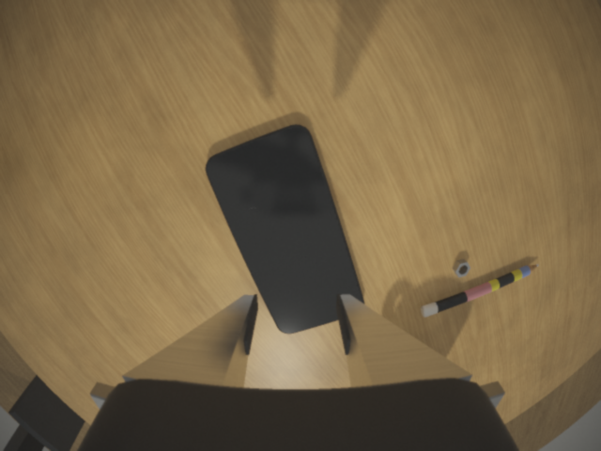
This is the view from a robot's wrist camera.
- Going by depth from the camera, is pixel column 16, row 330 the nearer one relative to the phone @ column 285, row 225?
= No
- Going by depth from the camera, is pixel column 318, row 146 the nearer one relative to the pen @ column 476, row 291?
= Yes
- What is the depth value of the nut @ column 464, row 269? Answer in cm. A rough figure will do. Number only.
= 21
